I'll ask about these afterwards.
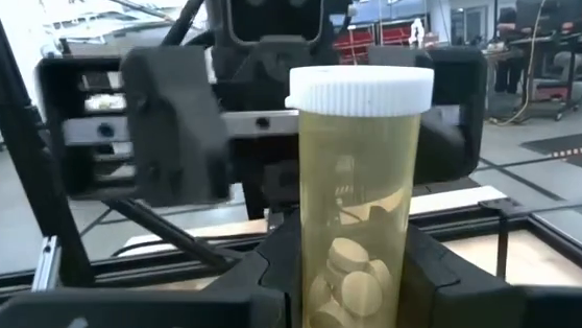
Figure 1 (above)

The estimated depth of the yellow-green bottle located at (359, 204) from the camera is 0.068 m.
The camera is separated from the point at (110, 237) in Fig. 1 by 2.658 m.
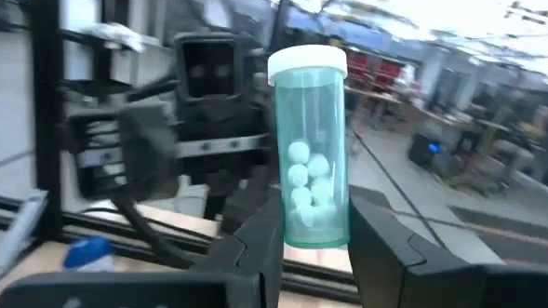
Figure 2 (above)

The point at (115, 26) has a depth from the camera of 3.781 m.
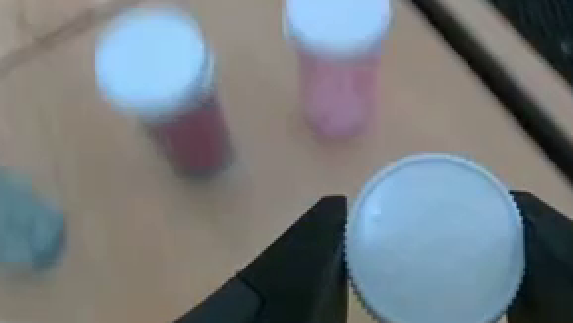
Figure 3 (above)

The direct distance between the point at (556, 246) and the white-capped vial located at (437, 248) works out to 0.016 m.
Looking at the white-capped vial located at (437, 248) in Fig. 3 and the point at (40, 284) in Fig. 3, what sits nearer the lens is the white-capped vial located at (437, 248) in Fig. 3.
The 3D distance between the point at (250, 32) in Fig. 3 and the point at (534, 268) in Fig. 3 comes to 0.161 m.
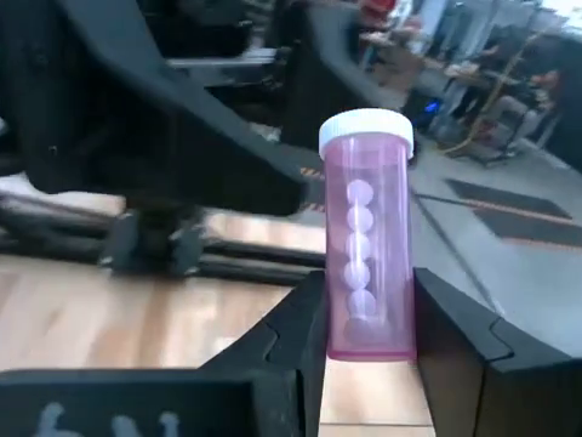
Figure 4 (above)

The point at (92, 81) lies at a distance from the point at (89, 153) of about 0.021 m.
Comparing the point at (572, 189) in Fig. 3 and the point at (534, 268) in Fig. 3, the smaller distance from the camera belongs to the point at (534, 268) in Fig. 3.
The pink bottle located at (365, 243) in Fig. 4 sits 0.098 m from the camera.
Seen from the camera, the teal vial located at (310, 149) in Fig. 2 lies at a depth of 0.099 m.
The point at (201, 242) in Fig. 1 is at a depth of 0.537 m.
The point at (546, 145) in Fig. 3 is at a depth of 0.203 m.
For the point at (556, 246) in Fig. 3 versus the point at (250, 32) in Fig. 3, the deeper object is the point at (250, 32) in Fig. 3.
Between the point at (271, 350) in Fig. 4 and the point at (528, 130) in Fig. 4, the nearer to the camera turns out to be the point at (271, 350) in Fig. 4.
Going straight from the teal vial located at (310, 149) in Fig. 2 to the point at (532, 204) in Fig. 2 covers 6.168 m.
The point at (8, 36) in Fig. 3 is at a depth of 0.285 m.
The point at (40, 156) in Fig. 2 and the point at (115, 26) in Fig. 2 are 3.952 m apart.
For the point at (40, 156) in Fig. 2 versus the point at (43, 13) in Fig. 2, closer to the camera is the point at (43, 13) in Fig. 2.
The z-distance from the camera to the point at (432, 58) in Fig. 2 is 5.059 m.
